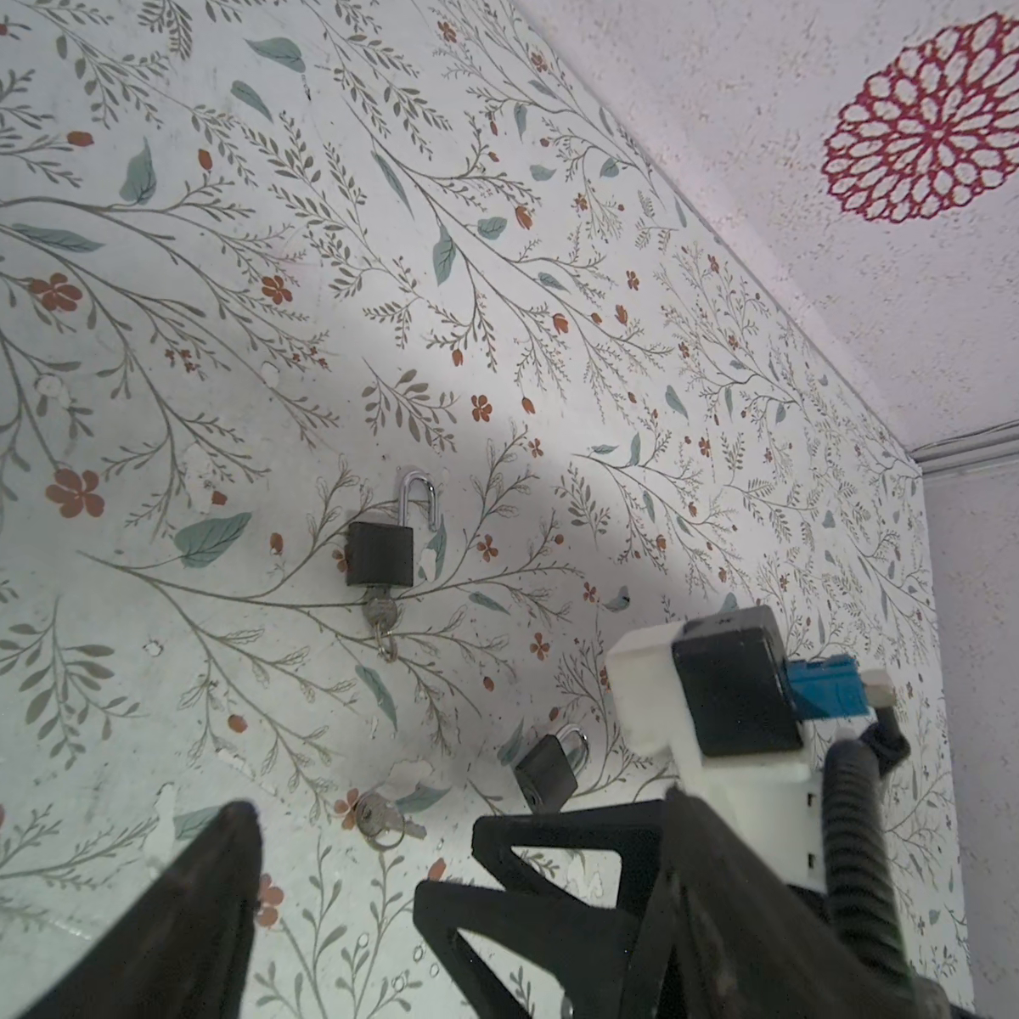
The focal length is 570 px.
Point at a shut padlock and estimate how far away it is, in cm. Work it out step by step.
Pixel: (542, 775)
Edges: (532, 746), (575, 790)
Span in the image = √((575 - 532)² + (790 - 746)²) = 62 px
Physical span ≈ 3.5 cm
Depth = focal length · physical span / span in the image = 570 · 3.5 / 62 = 32.2 cm
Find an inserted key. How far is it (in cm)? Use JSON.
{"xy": [380, 614], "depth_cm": 27.3}
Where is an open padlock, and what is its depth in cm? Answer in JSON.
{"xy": [379, 553], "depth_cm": 27.2}
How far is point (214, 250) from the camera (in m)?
0.266
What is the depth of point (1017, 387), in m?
0.709
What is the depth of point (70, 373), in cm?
22.3
